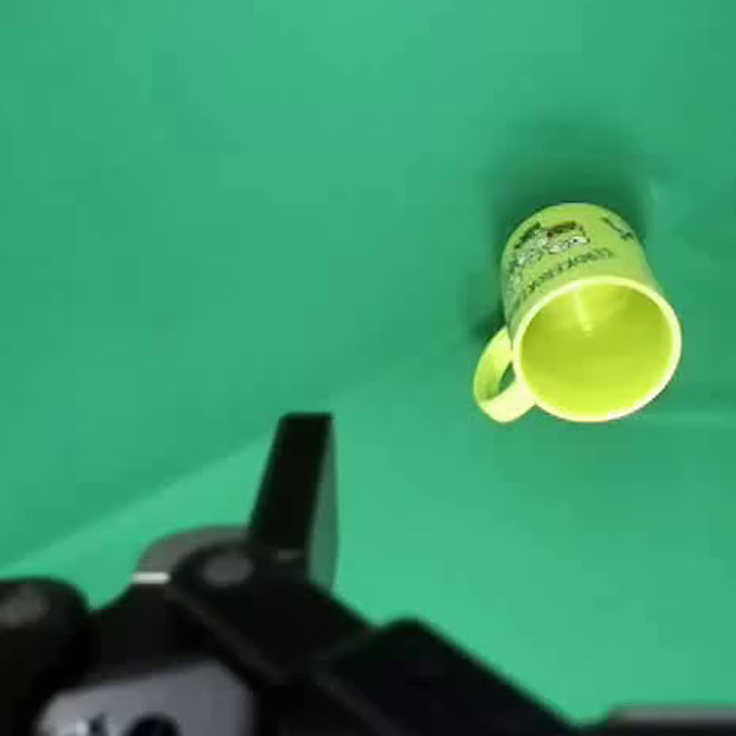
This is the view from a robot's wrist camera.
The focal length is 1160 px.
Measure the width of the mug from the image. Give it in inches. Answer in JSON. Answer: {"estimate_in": 3.6}
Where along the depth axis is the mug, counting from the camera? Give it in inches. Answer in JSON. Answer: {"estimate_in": 26.0}
